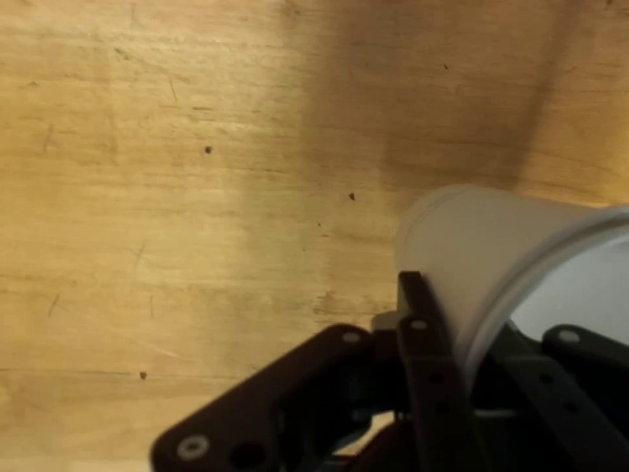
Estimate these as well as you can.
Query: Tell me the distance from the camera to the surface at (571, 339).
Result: About 11.5 centimetres
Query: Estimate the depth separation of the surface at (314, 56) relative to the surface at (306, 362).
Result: About 16.8 centimetres
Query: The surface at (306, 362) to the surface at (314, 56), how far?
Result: About 21.3 centimetres
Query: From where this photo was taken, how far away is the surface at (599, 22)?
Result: About 27.3 centimetres
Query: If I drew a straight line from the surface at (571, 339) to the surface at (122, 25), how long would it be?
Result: About 26.8 centimetres
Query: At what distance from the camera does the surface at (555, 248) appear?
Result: About 11.2 centimetres
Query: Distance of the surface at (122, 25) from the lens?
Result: About 27.0 centimetres
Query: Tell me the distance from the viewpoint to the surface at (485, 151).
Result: About 29.8 centimetres
